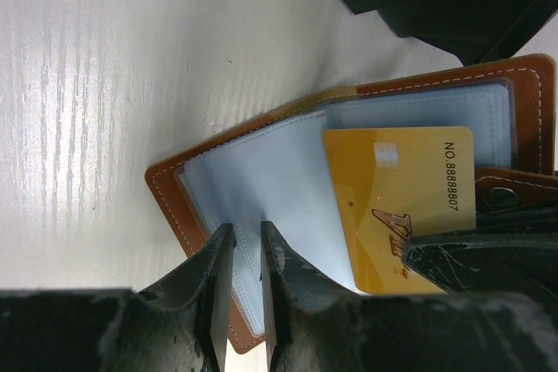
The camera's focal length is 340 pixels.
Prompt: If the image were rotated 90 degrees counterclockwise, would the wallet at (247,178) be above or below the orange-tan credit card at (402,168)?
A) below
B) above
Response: A

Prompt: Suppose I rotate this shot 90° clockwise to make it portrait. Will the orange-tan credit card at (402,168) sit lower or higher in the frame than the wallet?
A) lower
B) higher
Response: A

